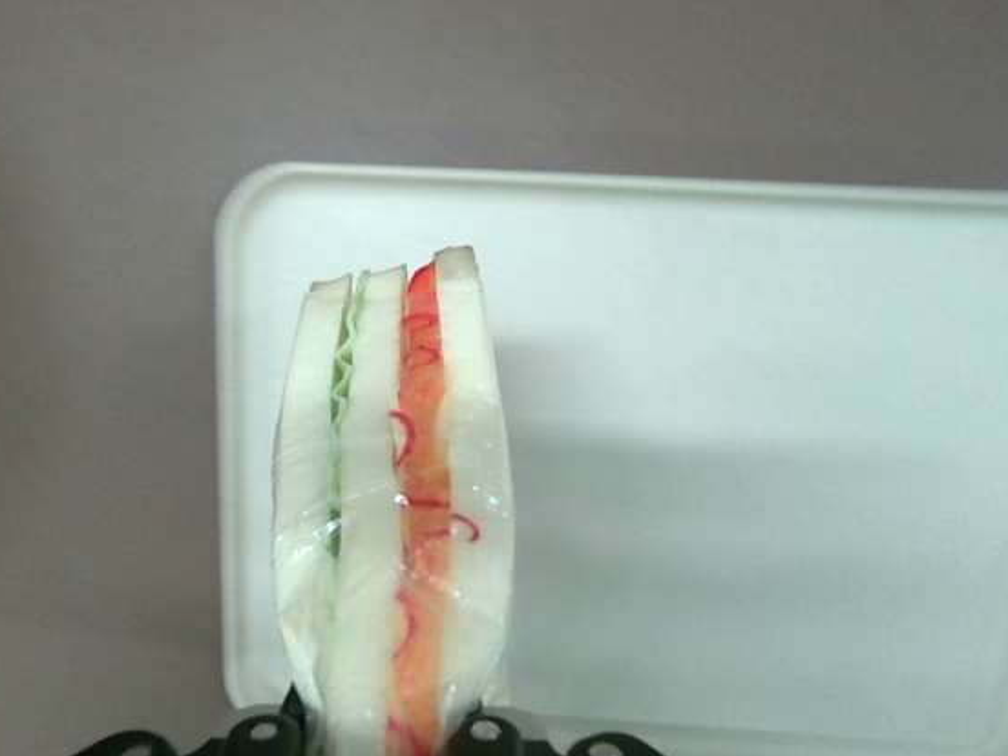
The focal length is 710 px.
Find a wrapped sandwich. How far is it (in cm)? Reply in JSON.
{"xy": [393, 530], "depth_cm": 13.5}
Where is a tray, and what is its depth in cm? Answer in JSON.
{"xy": [735, 457], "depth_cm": 31.4}
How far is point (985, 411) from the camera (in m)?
0.304
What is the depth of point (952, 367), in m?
0.301
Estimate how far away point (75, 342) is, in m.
0.323
